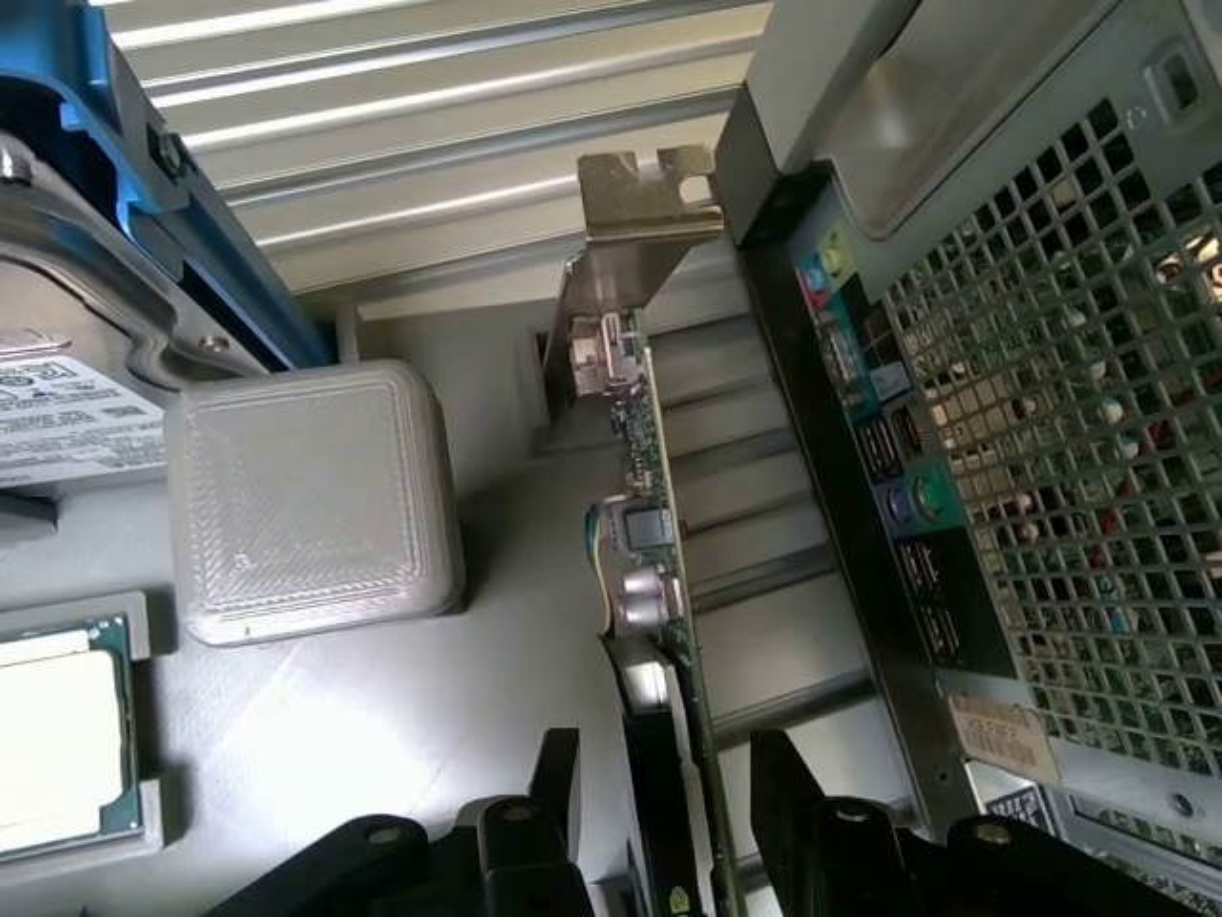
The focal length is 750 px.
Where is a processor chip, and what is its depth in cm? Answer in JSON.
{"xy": [56, 746], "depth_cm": 18.3}
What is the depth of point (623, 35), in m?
0.259
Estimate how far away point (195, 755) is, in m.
0.198
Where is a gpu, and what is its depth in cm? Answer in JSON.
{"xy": [653, 556], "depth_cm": 14.3}
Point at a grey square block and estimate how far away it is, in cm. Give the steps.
Location: (316, 497)
Opposite edges: (171, 523), (452, 481)
Apparent size = √((452 - 171)² + (523 - 481)²) = 284 px
True size ≈ 2.9 cm
Depth = focal length · true size / apparent size = 750 · 2.9 / 284 = 7.7 cm
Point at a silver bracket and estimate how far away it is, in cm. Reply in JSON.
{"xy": [642, 211], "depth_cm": 9.9}
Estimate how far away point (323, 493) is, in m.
0.078
